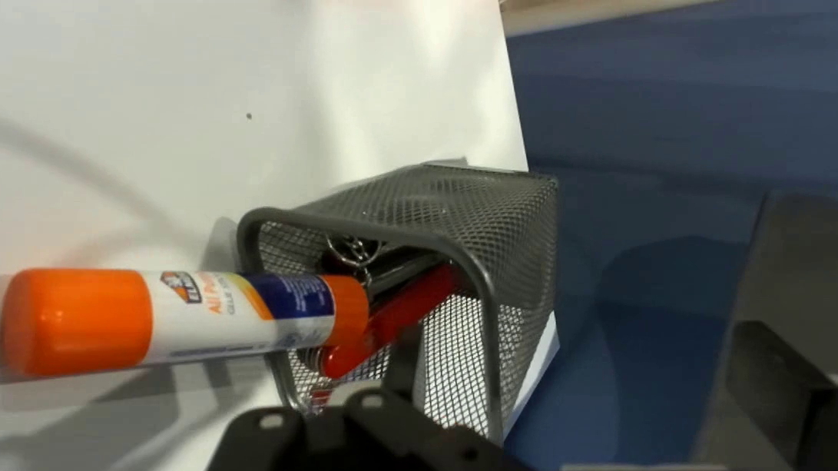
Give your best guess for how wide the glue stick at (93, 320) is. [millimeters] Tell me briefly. About 25 mm, judging by the image.
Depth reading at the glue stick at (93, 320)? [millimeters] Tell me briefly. The glue stick at (93, 320) sits about 131 mm away.
